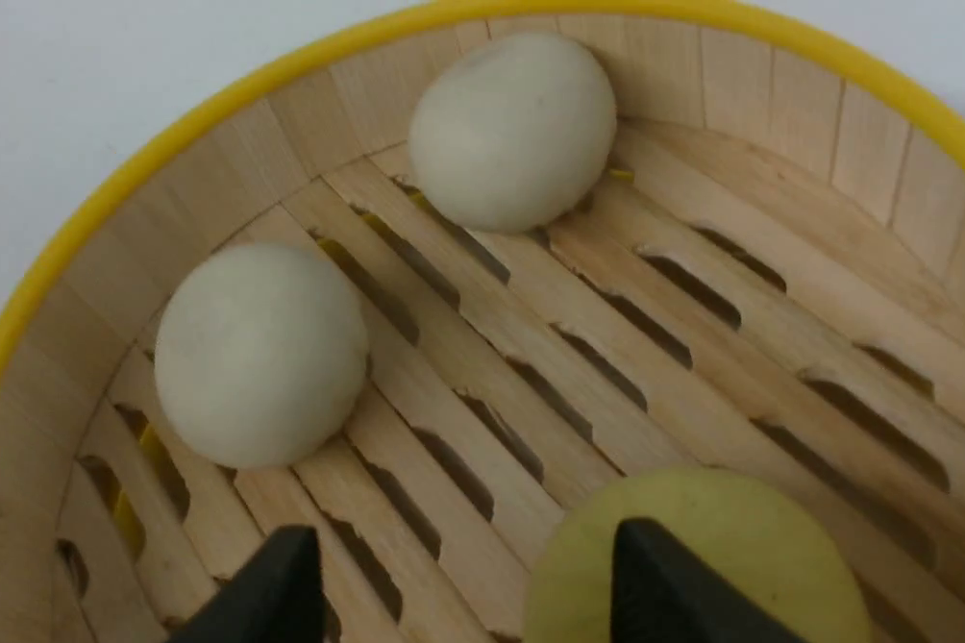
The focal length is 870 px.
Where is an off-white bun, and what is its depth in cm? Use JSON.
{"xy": [260, 337], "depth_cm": 19.2}
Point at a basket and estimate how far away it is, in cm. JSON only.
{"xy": [752, 320], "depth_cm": 20.4}
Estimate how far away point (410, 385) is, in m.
0.217
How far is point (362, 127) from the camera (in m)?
0.249
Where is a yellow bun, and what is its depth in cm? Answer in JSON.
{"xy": [743, 527], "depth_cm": 14.4}
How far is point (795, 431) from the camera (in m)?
0.187
